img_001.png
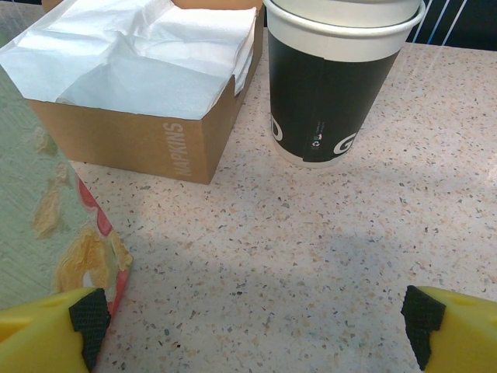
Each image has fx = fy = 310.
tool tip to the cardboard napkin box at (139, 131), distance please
It measures 14.4 centimetres.
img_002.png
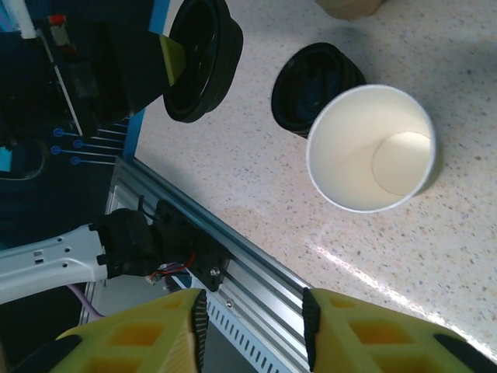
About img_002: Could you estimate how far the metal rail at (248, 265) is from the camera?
The depth is 42.2 centimetres.
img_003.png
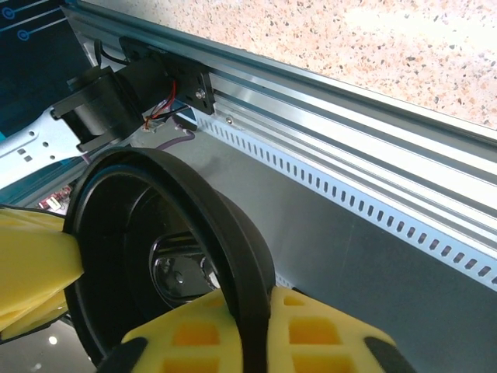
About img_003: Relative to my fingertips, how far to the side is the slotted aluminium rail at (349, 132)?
Probably 8.9 centimetres to the right.
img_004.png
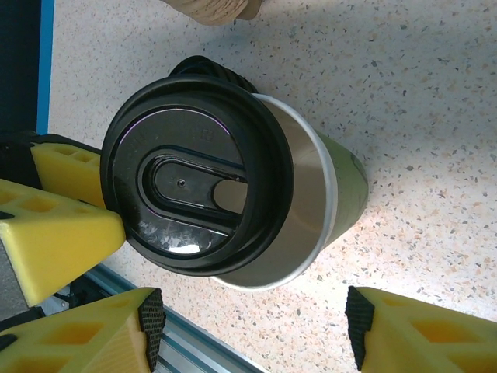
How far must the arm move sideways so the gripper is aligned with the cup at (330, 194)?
Should be 2.9 centimetres to the right.
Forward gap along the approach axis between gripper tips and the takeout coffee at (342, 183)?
Estimated 4.8 centimetres.
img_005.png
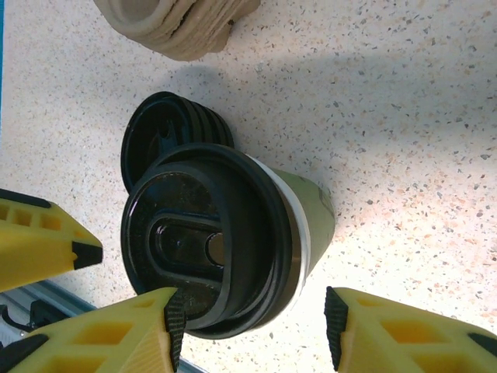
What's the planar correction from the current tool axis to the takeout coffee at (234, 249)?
I'd say 0.7 centimetres to the left and 0.4 centimetres up.
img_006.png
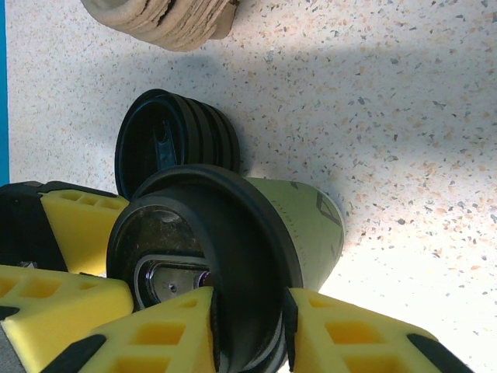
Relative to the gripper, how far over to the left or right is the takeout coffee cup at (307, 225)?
About 2.2 centimetres to the right.
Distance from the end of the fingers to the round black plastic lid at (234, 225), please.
The round black plastic lid at (234, 225) is 2.4 centimetres away.
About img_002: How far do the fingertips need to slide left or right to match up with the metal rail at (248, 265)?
0.4 centimetres to the left.
